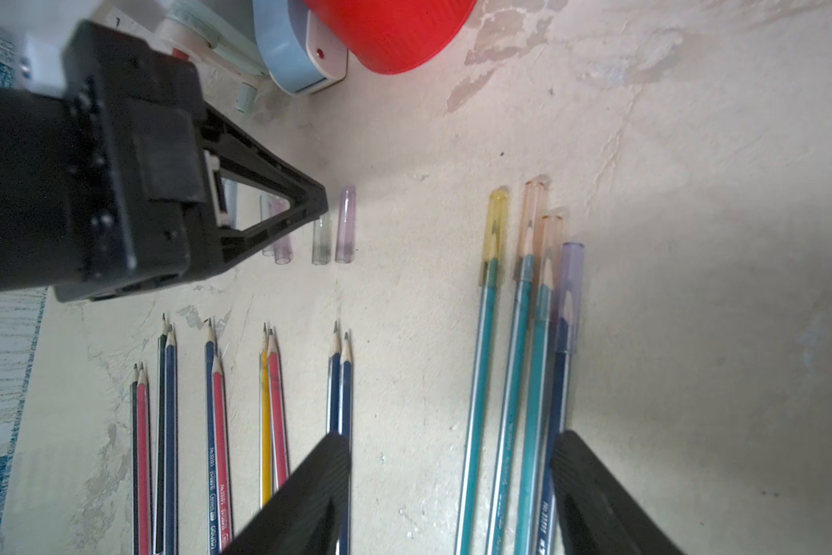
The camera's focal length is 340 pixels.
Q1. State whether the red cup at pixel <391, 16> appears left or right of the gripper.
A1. left

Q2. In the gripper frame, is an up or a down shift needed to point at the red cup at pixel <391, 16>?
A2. up

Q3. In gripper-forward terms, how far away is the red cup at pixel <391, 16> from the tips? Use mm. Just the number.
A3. 171

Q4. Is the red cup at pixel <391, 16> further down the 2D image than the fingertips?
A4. no

